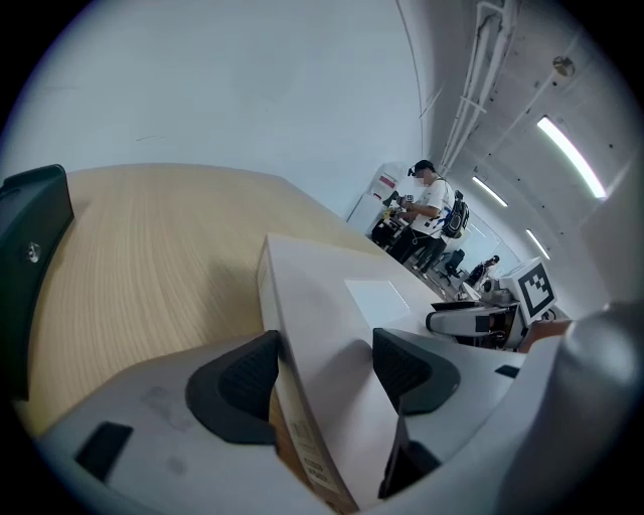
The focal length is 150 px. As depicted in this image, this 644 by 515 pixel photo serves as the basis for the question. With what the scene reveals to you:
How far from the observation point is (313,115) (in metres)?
0.549

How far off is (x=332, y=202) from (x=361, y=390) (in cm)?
129.6

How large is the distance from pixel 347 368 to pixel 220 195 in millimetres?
374

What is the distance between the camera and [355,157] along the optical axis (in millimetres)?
1025

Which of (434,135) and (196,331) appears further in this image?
(434,135)

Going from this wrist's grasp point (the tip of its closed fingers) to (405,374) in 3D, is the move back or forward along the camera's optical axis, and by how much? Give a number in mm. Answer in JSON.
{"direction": "back", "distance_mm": 54}

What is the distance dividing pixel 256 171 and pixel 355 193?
3.669 ft

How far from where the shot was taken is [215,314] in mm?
118

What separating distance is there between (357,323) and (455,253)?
5592mm

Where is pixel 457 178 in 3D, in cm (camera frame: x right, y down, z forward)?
(402.0, -235.8, 339.2)

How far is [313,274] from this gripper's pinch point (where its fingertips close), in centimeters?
4.3

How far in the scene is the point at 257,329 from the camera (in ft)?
0.424

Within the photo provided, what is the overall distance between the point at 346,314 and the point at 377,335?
27mm

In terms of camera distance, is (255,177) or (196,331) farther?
(255,177)

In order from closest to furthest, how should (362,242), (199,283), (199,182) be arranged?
1. (199,283)
2. (199,182)
3. (362,242)

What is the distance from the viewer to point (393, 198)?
1605mm

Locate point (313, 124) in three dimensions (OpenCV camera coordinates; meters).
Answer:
(-0.050, -0.634, 0.589)

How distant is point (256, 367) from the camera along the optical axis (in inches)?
2.37

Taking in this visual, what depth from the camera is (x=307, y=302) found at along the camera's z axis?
99 mm

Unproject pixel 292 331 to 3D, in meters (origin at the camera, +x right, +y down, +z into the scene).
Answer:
(-0.018, 0.043, 0.081)

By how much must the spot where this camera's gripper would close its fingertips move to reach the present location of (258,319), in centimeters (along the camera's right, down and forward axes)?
(-7.3, 0.9, 2.8)

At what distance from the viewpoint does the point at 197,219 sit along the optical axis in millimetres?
194

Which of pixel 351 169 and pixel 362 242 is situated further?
pixel 351 169

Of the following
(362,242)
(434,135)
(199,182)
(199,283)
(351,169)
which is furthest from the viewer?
(434,135)

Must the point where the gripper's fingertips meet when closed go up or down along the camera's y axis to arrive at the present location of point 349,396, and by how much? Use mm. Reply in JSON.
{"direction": "down", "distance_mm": 22}

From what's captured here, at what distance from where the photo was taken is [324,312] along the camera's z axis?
0.325 feet

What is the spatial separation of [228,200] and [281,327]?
31.2 cm
